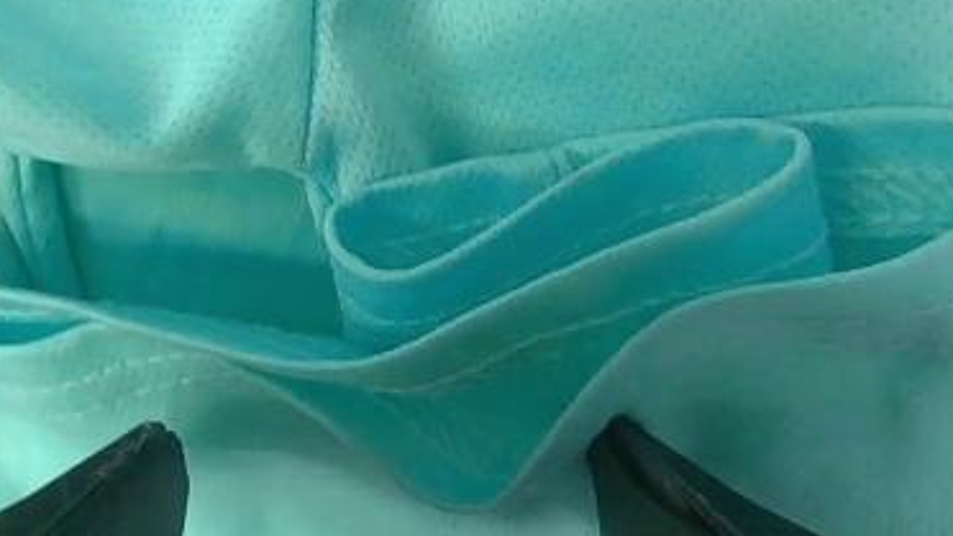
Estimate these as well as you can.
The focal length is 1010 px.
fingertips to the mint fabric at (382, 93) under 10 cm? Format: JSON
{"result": true}
